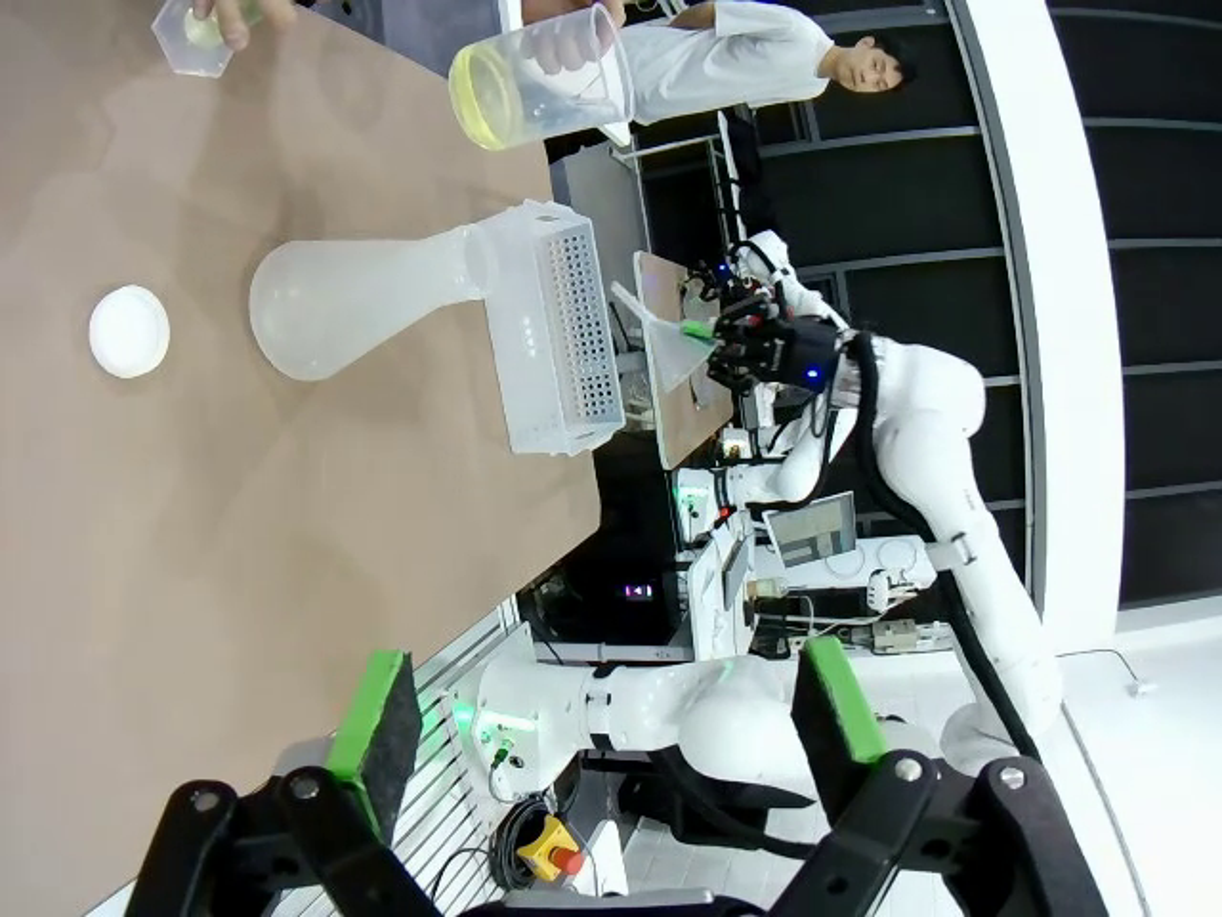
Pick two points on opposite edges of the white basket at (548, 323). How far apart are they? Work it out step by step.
Physical size ≈ 28.7 cm
Edge pixels: (527, 201), (572, 453)
Size in the image = √((572 − 527)² + (453 − 201)²) = 256 px
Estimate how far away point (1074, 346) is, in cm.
377.7
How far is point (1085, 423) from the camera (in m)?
3.841
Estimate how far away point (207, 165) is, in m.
0.382
